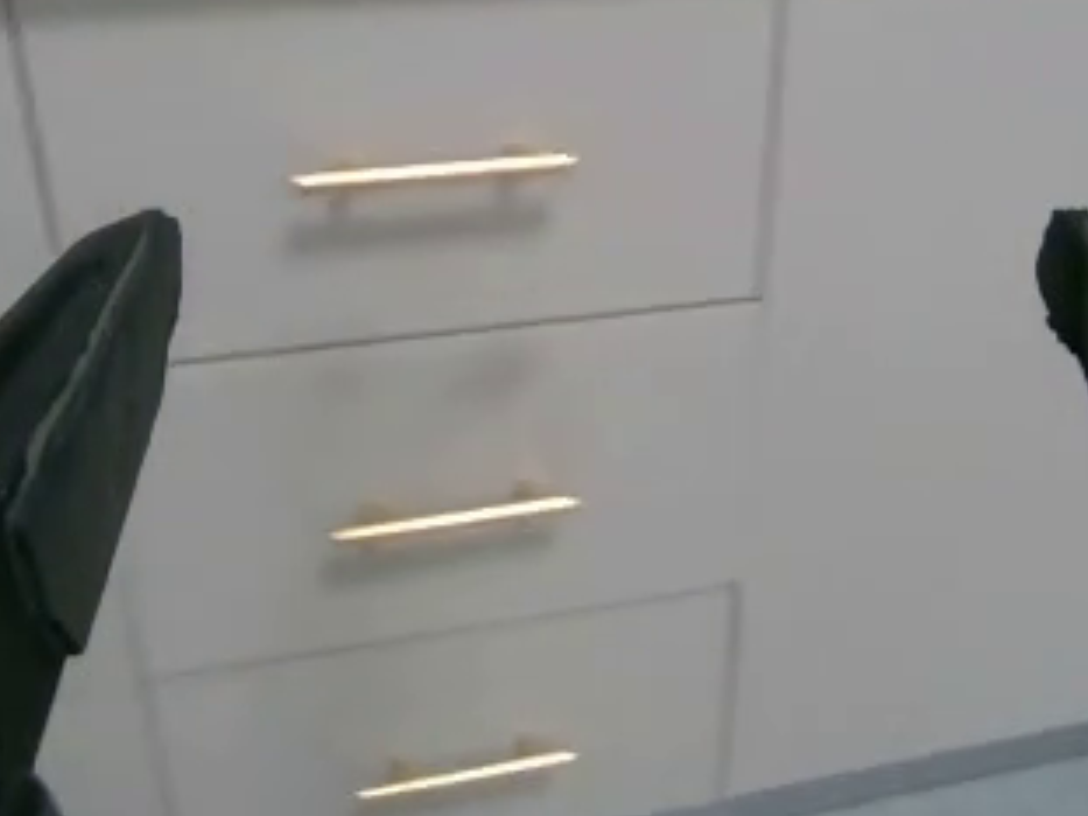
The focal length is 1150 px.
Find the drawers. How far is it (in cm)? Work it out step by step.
Location: (540, 82)
Endpoints: (55, 172), (764, 136)
Size in pixels = √((764 − 55)² + (172 − 136)²) = 710 px
Actual size ≈ 39.2 cm
Distance = focal length × actual size ÷ size in pixels = 1150 × 39.2 ÷ 710 = 63.5 cm
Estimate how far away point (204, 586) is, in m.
0.713
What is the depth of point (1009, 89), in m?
0.709
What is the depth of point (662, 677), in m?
0.855
